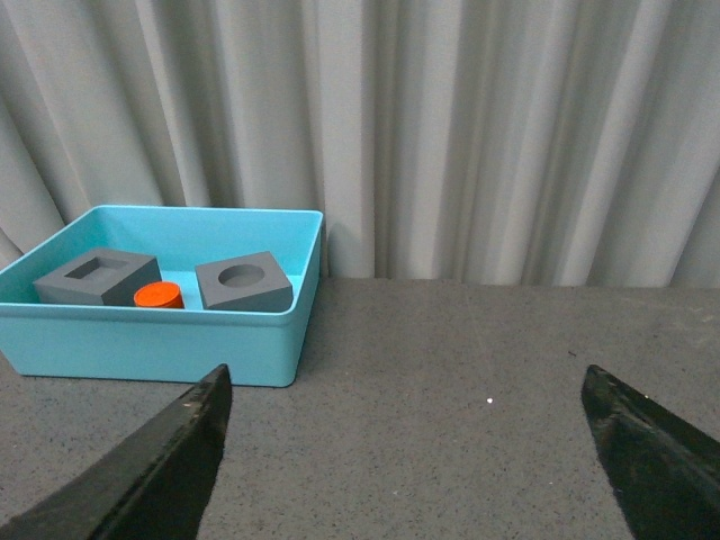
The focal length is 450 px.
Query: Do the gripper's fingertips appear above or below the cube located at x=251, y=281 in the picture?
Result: Below
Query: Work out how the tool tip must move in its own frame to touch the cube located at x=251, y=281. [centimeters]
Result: Left by 13.3 cm; down by 19.2 cm; forward by 36.1 cm
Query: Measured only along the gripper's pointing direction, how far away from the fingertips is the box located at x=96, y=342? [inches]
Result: 10.6 in
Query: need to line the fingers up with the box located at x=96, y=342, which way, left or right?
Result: Left
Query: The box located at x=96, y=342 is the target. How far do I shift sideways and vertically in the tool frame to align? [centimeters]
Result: Left by 26.9 cm; down by 20.7 cm
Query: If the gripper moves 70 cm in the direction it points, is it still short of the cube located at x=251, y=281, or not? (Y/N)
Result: N
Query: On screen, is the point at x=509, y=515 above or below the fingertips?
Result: Below
